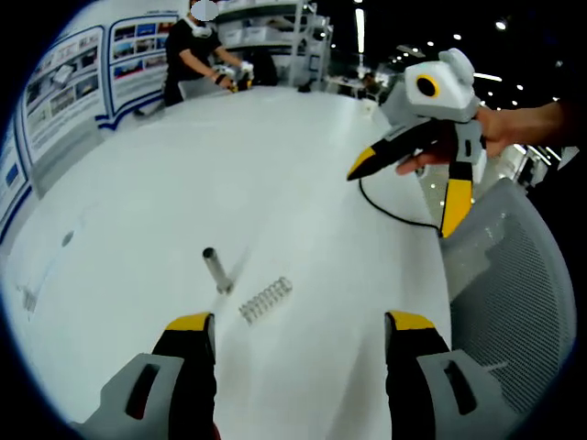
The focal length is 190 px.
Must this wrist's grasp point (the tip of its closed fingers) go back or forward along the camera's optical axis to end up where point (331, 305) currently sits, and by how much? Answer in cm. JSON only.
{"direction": "forward", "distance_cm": 5.1}

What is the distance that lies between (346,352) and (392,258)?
4.81 inches

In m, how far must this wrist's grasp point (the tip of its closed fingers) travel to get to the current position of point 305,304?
0.05

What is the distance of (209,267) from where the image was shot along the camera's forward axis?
0.13m

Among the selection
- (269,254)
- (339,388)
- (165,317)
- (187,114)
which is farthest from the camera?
(187,114)

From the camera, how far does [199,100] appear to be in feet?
2.73

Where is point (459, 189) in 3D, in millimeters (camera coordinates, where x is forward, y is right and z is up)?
(107, 122, 26)

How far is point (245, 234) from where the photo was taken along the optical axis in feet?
0.71

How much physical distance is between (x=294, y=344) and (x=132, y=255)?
21.0cm

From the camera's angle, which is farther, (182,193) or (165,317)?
(182,193)

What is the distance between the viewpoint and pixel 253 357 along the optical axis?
12.7cm

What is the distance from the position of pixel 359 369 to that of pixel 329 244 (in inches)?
5.42

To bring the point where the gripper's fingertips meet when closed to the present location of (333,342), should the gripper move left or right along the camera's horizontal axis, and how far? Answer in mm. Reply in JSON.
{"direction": "right", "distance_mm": 28}

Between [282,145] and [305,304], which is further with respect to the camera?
[282,145]

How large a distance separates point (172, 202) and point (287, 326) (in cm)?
22.9

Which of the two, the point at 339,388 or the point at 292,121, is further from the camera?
the point at 292,121

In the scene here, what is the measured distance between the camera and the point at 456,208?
0.11 m

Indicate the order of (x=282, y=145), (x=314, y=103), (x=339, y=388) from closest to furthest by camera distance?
(x=339, y=388) → (x=282, y=145) → (x=314, y=103)

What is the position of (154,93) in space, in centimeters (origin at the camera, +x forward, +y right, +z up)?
(135.7, -158.8, 145.7)

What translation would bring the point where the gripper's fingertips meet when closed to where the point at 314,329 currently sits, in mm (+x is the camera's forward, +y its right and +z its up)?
(34, 11, -32)

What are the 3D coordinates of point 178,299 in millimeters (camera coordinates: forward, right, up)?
(151, -113, -71)

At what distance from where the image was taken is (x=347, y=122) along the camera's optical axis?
59.5 centimetres

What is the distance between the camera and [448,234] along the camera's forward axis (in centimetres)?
10.7

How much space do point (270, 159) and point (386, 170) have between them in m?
0.24

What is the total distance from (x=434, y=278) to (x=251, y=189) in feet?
0.91

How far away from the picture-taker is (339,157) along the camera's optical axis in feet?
1.24

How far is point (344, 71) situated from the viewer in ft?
12.30
